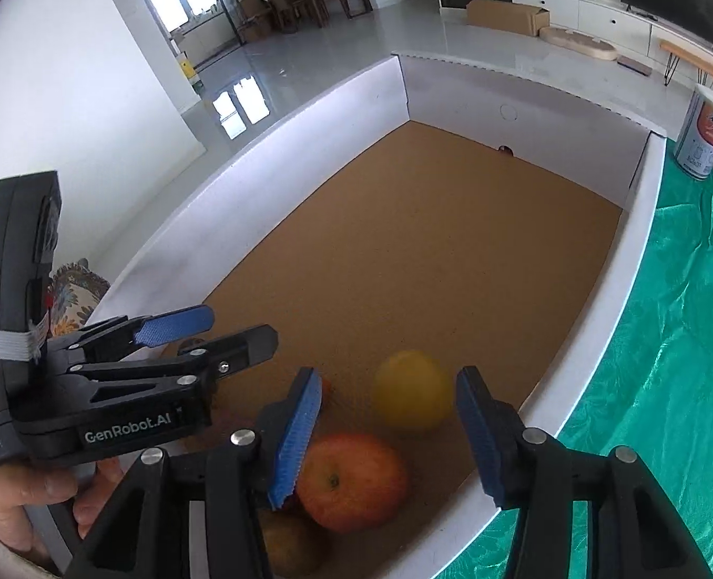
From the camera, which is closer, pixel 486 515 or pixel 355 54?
pixel 486 515

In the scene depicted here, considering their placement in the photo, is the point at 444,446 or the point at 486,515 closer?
the point at 486,515

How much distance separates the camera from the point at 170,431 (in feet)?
0.317

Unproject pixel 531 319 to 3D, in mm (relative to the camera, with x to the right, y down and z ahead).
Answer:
(130, 23, 215)

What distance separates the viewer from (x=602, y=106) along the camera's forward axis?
0.180m

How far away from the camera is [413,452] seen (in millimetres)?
196

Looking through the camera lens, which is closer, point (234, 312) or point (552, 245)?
point (552, 245)

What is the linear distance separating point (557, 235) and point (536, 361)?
4.64 inches

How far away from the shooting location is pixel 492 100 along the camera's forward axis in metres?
0.266

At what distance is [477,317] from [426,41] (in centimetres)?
256.3

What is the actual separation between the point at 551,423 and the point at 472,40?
257.6cm

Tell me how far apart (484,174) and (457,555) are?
31.8 centimetres

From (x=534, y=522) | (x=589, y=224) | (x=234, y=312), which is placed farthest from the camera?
(x=234, y=312)

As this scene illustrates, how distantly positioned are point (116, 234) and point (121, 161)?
0.517 metres

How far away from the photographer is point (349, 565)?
0.537 feet

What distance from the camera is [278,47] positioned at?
291.9cm

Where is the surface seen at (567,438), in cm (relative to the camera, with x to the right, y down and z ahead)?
(14.0, 10.3, 16.8)

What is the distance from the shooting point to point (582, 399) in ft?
0.582

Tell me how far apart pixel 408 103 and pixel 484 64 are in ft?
0.400

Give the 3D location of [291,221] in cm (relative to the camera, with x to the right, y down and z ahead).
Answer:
(-7.1, -7.3, 34.1)

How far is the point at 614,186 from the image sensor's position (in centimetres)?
22.5

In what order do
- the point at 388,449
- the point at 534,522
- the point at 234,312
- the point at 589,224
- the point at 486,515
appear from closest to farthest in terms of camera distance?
the point at 534,522, the point at 486,515, the point at 388,449, the point at 589,224, the point at 234,312

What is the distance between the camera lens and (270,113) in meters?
1.943
